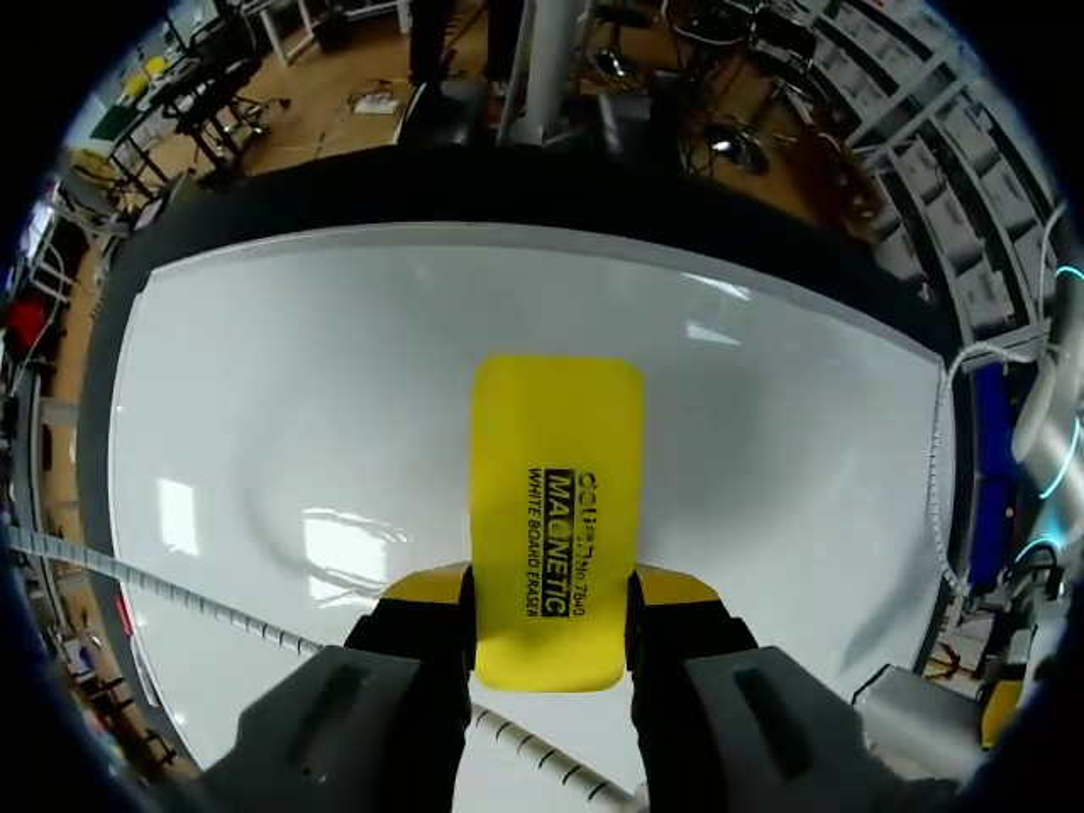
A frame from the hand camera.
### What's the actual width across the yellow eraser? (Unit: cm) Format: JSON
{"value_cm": 4.4}

